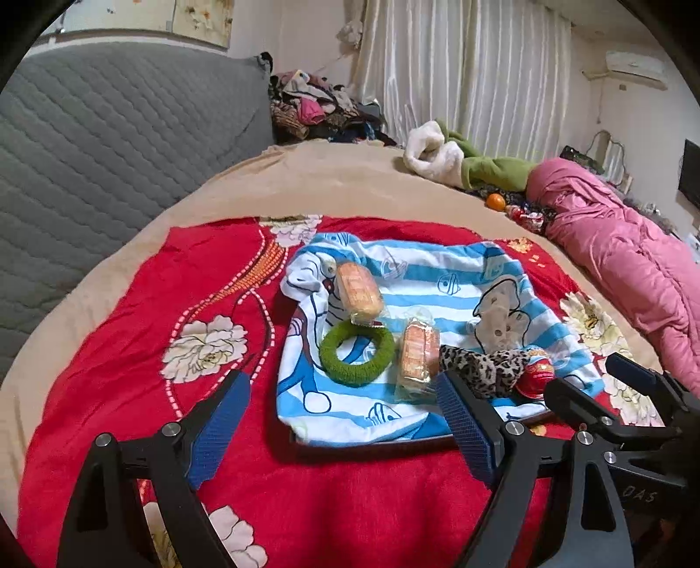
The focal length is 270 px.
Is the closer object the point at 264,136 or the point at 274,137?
the point at 264,136

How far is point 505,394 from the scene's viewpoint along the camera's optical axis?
20.1 centimetres

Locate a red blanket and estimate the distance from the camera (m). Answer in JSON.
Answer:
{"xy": [145, 279], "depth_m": 0.314}

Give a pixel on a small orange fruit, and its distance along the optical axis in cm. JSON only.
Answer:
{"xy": [495, 201], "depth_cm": 73.1}

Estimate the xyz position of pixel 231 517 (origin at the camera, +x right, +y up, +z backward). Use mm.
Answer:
(-84, -160, -136)

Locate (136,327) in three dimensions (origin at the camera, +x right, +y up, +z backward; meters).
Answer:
(-0.234, -0.031, -0.235)

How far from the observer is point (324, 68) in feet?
5.737

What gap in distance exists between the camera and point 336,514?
0.501 ft

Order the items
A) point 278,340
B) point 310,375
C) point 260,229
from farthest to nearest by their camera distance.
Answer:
point 260,229 > point 278,340 > point 310,375

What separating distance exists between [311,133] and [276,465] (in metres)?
1.711

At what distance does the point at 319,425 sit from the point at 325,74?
2.650 meters

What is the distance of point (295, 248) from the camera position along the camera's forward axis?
1.323 feet

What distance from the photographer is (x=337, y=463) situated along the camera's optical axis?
0.613ft

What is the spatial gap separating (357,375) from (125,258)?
490 millimetres

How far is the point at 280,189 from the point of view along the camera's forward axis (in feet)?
2.156

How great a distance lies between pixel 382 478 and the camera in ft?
0.586

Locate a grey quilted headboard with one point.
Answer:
(109, 130)

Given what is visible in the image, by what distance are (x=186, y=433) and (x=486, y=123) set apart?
2.877 metres

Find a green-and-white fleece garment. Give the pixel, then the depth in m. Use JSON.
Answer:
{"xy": [460, 161], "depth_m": 0.789}

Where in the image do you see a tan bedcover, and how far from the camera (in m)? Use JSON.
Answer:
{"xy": [350, 184], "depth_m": 0.724}

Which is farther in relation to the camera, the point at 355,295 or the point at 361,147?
the point at 361,147

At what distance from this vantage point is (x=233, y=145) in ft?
3.062

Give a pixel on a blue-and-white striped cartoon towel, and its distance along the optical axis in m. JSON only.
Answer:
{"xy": [437, 279], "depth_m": 0.359}
